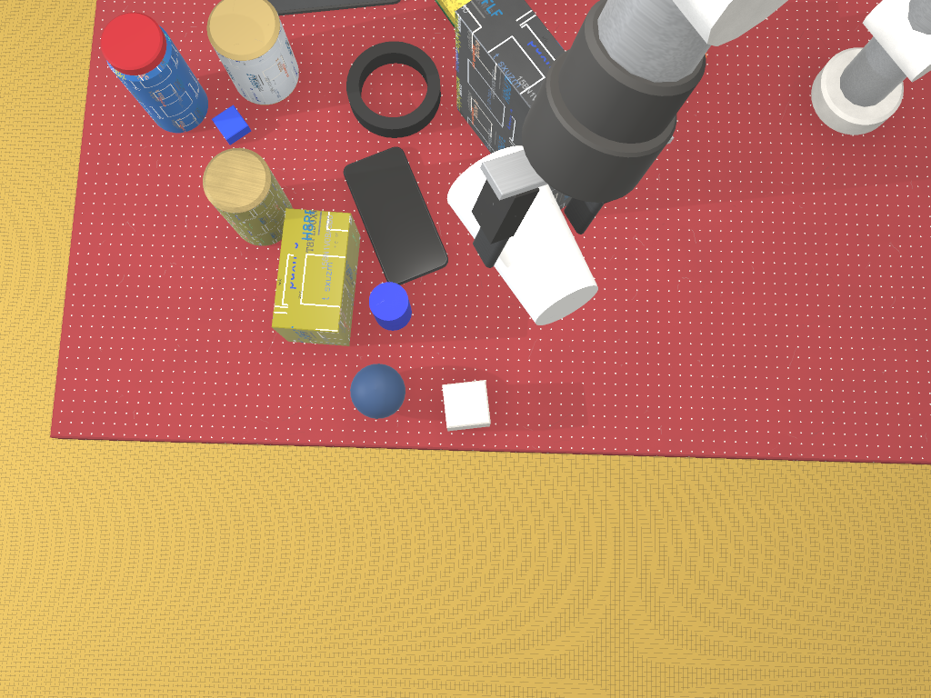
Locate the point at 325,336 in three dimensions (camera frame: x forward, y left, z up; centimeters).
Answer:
(88.9, 14.2, 1.2)

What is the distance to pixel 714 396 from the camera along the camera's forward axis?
36.58 inches

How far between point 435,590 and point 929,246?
1.014 m

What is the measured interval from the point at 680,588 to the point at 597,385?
0.813 meters

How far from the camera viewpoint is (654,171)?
0.970 metres

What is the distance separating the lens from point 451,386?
2.909 ft

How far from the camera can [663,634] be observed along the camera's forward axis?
5.188 feet

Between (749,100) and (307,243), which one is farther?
(749,100)

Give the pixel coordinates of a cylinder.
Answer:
[390,305]

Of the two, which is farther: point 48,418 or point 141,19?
point 48,418

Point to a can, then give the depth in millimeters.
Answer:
(254,49), 876 millimeters

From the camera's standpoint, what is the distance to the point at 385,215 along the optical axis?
95.4 cm

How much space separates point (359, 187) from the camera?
3.147ft

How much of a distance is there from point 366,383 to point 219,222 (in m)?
0.259

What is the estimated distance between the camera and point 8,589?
1.596 m

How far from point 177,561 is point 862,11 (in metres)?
1.390

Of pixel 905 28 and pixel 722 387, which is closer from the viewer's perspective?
pixel 905 28

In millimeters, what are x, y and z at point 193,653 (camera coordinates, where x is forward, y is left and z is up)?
(1577, 491, -549)

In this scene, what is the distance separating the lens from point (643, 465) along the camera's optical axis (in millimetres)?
1631
